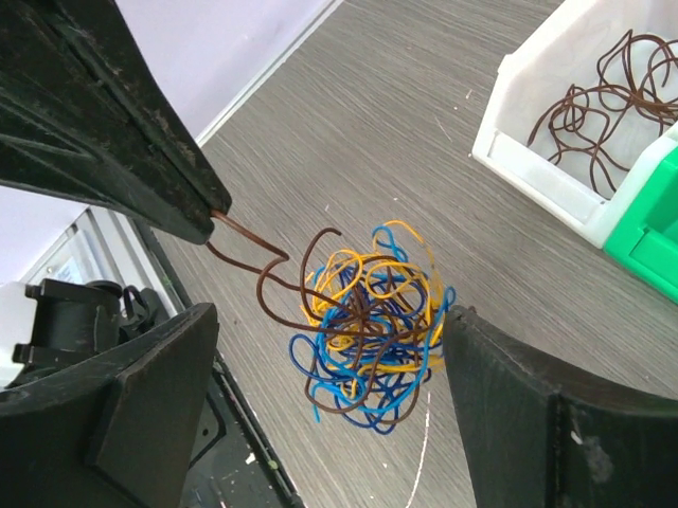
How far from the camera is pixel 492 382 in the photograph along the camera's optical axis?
10.2 cm

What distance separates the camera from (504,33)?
43.0 centimetres

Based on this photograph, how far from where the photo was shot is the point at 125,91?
101 millimetres

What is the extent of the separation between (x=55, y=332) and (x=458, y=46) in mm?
433

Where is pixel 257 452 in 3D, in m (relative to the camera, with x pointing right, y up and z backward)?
(-0.067, -0.163, -0.373)

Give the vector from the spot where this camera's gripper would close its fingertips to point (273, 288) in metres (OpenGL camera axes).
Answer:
(-0.057, -0.013, -0.285)

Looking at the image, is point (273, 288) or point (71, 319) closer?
point (71, 319)

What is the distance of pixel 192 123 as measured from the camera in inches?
24.94

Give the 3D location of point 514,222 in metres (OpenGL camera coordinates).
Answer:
(0.135, 0.024, -0.352)

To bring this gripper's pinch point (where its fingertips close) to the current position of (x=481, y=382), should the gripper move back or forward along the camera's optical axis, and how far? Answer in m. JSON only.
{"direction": "back", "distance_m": 0.041}

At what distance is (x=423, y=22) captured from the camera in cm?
48.5

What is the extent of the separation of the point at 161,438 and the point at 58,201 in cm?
62.0

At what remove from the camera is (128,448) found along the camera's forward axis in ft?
0.279

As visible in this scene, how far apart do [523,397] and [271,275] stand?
1.196ft

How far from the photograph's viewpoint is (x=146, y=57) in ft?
1.856

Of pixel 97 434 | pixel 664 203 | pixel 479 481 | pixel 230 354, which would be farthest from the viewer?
pixel 230 354

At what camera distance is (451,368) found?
0.135m

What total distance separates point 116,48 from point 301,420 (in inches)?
12.71

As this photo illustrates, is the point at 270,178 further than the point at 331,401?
Yes

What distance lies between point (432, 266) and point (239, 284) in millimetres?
196

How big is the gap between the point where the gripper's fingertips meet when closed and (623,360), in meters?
0.231

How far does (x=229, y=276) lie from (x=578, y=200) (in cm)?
32.1

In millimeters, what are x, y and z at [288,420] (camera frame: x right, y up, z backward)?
(-41, -136, -372)

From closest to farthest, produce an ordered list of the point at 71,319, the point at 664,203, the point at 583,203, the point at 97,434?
the point at 97,434 → the point at 664,203 → the point at 583,203 → the point at 71,319

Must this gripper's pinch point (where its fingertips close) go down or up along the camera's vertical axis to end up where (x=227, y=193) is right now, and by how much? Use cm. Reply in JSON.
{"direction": "up", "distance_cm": 3.7}

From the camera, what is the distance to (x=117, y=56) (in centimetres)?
9.9

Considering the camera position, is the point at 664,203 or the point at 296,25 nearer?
the point at 664,203
